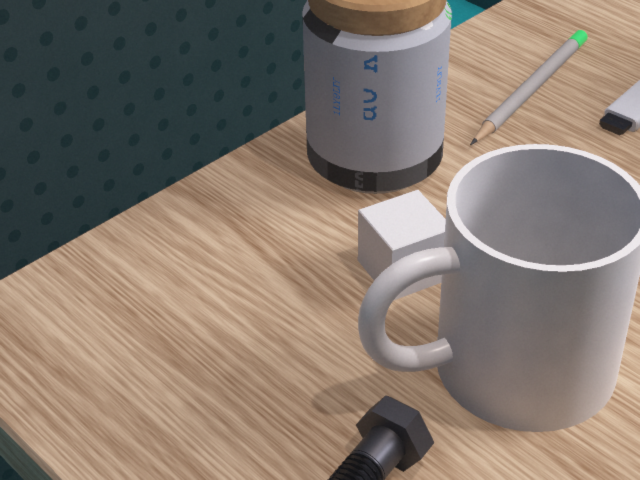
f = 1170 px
From the viewpoint of this shot, is the pen at <531, 85> under 100 cm away? Write 1 for yes and 0 for no.
Answer:
1
Length of the straight line joining point <513, 160> and the cube at <399, 235> (cm)?
Answer:
6.6
Out of point <590, 269> and the cube at <399, 235>, which is closer in?
Answer:
point <590, 269>
Check whether the distance from the camera to point <513, 160> exceeds 30 cm. Write 1 for yes and 0 for no.
Answer:
1
Is the mug at <517, 311> at less than 20 cm from the camera? Write 1 for yes and 0 for no.
Answer:
0
Depth estimate for point <283, 25>, please. Answer in cm.
Answer:
92.2
What is the true 3D distance from the pen at <531, 85> to the mug at <517, 311> (cm)?
Answer:
23.7
